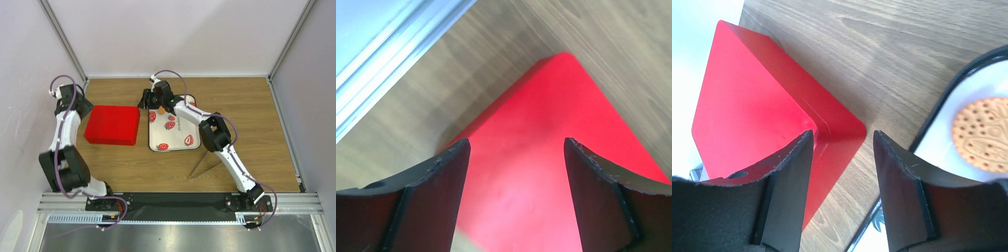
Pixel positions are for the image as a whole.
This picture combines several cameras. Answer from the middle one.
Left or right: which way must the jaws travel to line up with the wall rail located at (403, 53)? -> left
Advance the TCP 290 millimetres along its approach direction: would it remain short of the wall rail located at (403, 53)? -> nope
